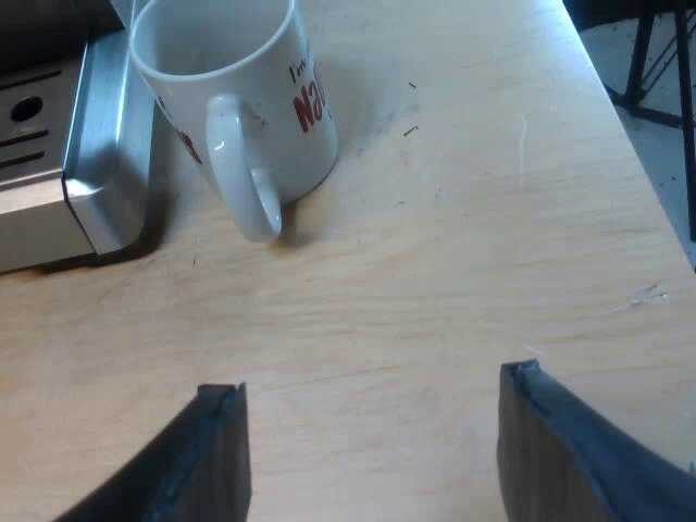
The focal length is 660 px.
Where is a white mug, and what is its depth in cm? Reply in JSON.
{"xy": [228, 67], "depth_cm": 29.2}
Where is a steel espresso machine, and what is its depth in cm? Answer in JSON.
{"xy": [76, 102], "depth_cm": 36.2}
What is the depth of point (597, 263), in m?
0.313
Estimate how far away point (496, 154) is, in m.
0.361
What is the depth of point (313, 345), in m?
0.318
